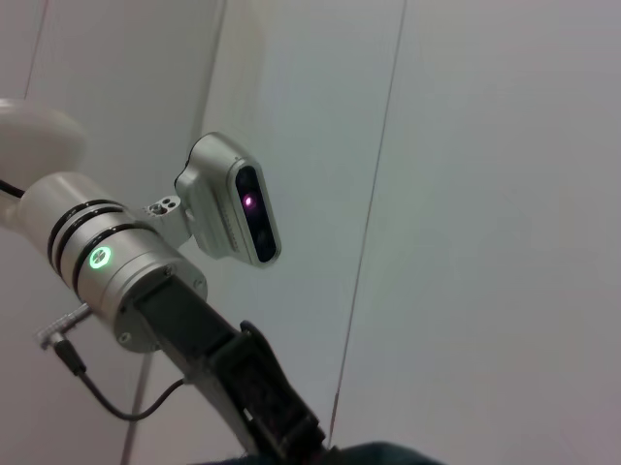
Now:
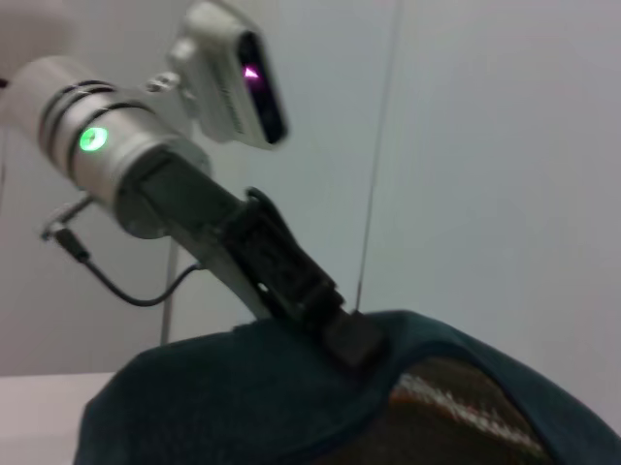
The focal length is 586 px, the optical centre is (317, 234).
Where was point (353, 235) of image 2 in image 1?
[333, 346]
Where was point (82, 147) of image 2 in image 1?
[91, 265]
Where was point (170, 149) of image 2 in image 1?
[171, 272]
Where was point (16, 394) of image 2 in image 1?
out of view
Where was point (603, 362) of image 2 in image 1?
out of view
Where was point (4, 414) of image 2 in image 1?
out of view
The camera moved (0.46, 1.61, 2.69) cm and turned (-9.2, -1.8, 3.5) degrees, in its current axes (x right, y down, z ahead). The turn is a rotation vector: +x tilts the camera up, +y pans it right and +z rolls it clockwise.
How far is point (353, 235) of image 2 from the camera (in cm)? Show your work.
In image 1: (333, 346)
Lens distortion: small
With the camera's turn undone = (333, 346) rotated by (9.2, 1.8, -3.5) degrees = (355, 249)
Parallax in y = 249 - 235 = 14 px
Pixels from centre = 249 - 234 = 15 px
Depth = (focal length · move down - pixels from centre · move ahead) / parallax = (586 · 1.61 - 15 · 2.69) / 14 = (943.46 - 40.35) / 14 = 903.11 / 14 = 64.5 cm
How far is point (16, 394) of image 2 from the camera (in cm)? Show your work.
In image 1: out of view, so can't triangulate
Depth by eye ≈ 57.7 cm
